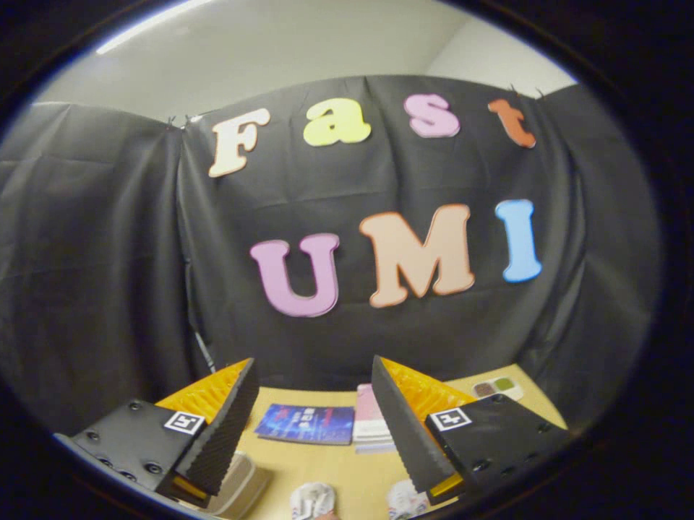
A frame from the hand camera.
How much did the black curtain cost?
The photo can't tell me that.

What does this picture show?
A fisheye view past two black and orange gripper fingers shows a wooden table with booklets and other items on it, in front of a black cloth decorated with large colourful letters.

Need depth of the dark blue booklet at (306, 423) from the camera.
50.6 centimeters

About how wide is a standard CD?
About 12 centimetres across.

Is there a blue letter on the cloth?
Yes, the letter I is blue.

